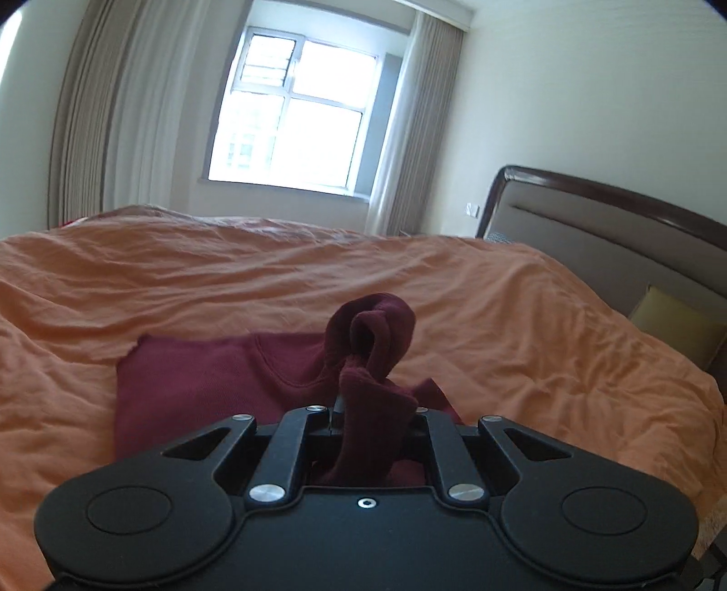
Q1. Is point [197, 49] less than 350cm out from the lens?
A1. yes

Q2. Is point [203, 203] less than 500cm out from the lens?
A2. yes

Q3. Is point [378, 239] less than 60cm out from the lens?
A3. no

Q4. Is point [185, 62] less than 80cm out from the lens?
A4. no

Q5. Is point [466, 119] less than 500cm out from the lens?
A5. yes

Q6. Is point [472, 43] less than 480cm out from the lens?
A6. yes

